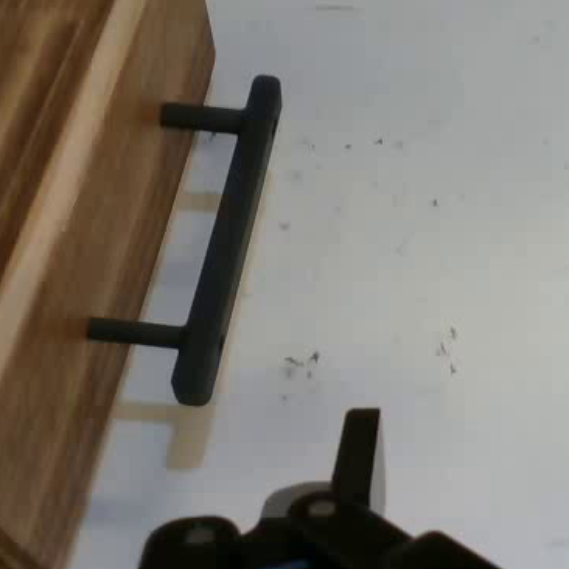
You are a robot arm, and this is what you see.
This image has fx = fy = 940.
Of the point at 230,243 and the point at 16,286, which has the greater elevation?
the point at 16,286
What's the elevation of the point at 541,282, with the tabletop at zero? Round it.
~0 inches
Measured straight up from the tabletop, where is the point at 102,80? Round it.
~5 inches
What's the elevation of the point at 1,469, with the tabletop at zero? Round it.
~4 inches
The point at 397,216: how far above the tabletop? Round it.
~0 inches
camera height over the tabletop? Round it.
~16 inches
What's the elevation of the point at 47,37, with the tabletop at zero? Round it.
~5 inches
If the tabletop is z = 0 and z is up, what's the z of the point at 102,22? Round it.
~5 inches
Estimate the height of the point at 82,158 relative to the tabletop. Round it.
~5 inches
